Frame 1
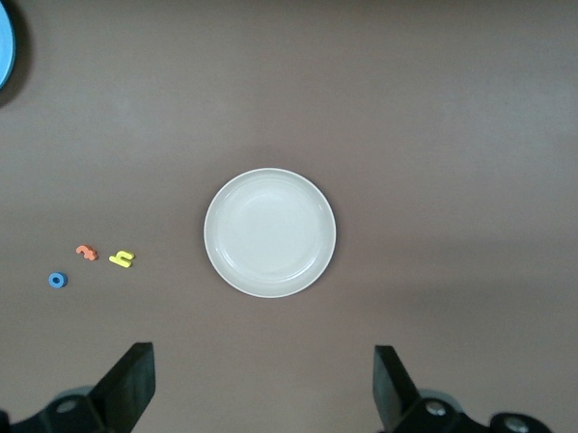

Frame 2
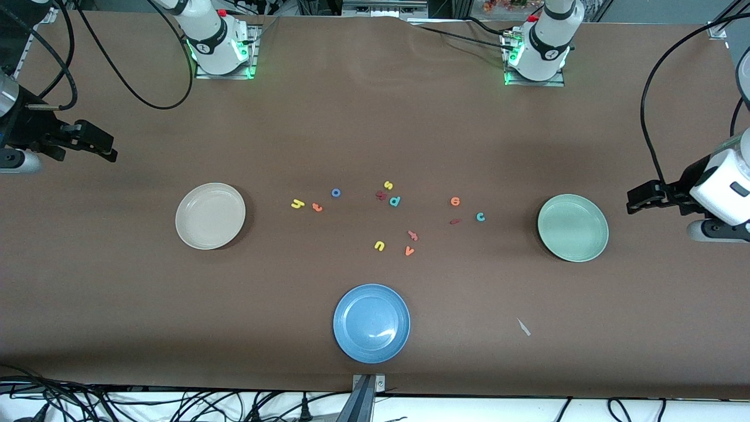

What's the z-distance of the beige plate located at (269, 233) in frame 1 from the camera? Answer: The camera is 583 mm from the beige plate located at (269, 233) in frame 1.
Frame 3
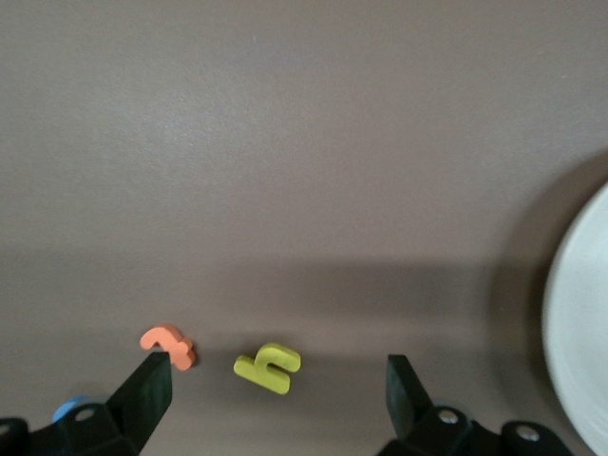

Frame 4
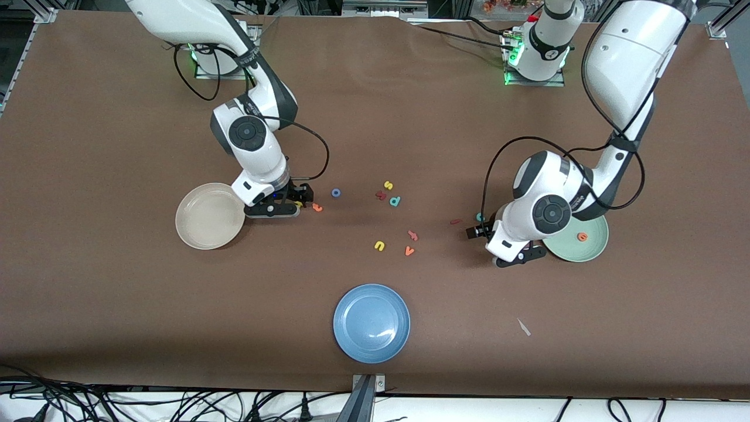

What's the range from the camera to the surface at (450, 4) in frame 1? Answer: 536 mm.
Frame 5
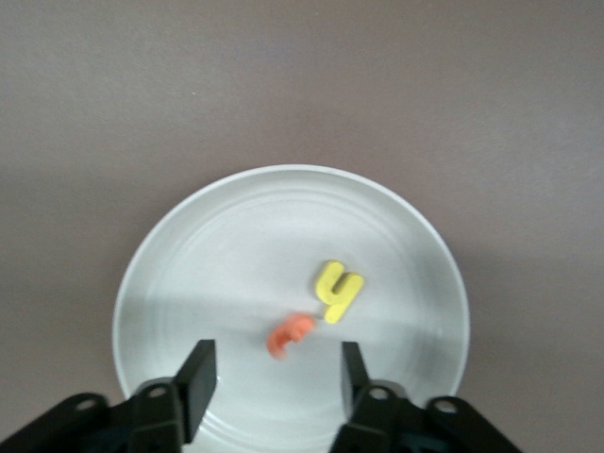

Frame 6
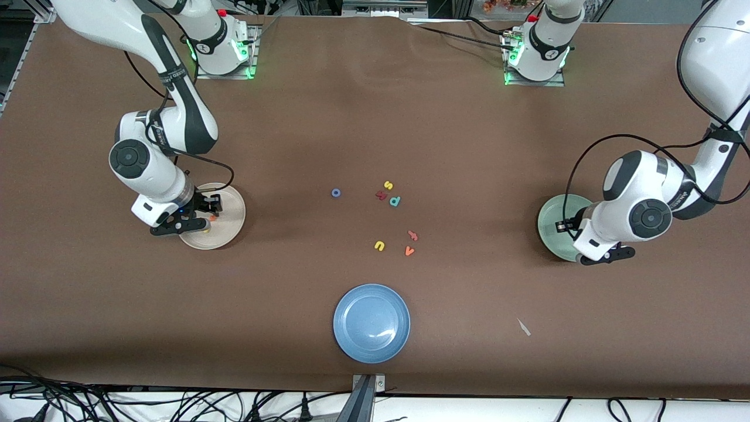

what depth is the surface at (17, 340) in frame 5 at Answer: Close to 222 mm.
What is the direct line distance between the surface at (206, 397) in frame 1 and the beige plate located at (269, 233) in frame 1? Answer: Approximately 304 mm.
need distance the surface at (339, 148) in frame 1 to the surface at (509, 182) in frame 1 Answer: Looks like 266 mm.
